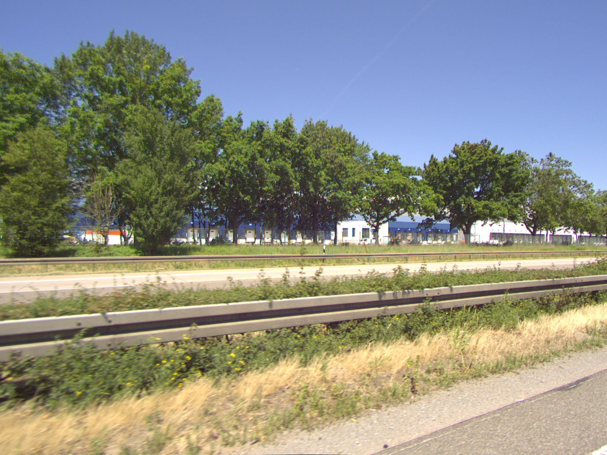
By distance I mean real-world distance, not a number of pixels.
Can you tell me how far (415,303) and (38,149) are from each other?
24.1 m

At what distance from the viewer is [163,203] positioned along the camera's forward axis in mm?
23655

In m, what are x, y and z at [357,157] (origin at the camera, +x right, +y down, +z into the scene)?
(7.05, -8.74, 48.13)

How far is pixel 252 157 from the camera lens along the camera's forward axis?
34.2m

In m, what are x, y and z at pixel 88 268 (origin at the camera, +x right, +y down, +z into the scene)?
(-5.64, 1.03, 9.90)

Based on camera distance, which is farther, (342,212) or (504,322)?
(342,212)

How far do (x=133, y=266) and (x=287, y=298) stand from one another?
1850cm

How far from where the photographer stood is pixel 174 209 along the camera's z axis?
24056 mm

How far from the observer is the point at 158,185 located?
2386 cm

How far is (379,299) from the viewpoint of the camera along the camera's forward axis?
4709 mm

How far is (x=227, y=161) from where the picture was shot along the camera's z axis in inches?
1329

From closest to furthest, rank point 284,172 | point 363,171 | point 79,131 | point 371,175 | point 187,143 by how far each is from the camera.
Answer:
1. point 187,143
2. point 79,131
3. point 284,172
4. point 363,171
5. point 371,175

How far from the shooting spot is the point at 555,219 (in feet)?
249

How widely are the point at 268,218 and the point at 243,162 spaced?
12.4 m

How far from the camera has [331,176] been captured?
4063cm

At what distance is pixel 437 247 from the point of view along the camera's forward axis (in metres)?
38.2

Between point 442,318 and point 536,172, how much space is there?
7176 centimetres

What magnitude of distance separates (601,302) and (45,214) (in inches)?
960

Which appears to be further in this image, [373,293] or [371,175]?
[371,175]

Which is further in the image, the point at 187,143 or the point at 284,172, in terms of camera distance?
the point at 284,172

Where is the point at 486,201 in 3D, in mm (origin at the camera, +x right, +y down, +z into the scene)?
(26121, -3528, 53109)

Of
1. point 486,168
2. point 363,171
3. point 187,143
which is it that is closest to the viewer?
point 187,143

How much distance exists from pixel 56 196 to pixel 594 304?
86.6ft
